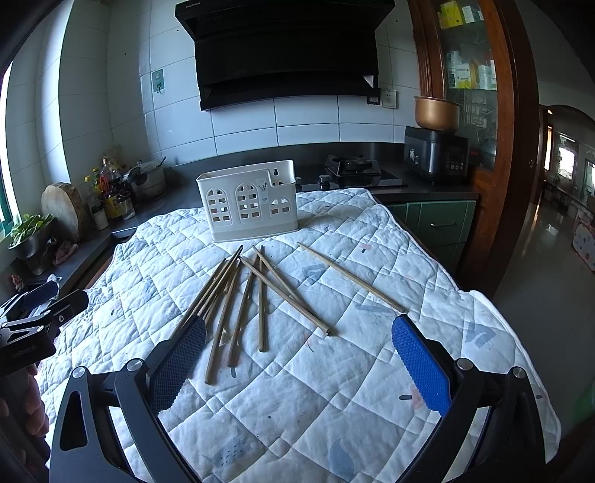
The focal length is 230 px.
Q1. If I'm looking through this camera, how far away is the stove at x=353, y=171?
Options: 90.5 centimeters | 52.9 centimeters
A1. 90.5 centimeters

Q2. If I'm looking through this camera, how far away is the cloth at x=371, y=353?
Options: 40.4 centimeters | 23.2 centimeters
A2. 23.2 centimeters

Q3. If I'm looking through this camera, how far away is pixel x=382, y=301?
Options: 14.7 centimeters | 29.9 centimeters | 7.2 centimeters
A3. 29.9 centimeters

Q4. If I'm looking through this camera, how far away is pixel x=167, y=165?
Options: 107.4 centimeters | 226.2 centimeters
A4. 107.4 centimeters

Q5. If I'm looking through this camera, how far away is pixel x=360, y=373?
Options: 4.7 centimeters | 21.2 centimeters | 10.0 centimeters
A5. 21.2 centimeters

